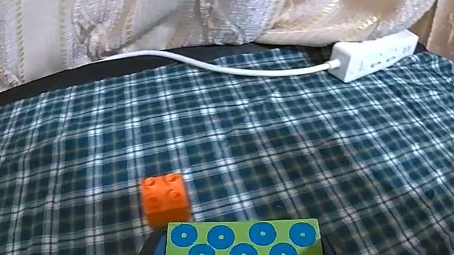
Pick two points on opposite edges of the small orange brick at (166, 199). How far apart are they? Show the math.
True size ~ 3.2 cm
Endpoints: (142, 204), (187, 195)
Size in the image = sqrt((187 - 142)**2 + (204 - 195)**2) = 46 px
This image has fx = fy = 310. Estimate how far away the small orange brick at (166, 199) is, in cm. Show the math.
Depth = focal length * true size / size in the image = 310 * 3.2 / 46 = 21.6 cm
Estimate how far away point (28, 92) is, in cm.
32.9
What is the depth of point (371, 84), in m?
0.37
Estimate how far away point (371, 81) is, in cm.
37.5
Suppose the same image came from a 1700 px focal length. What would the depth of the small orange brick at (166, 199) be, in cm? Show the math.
Depth = focal length * true size / size in the image = 1700 * 3.2 / 46 = 118.3 cm
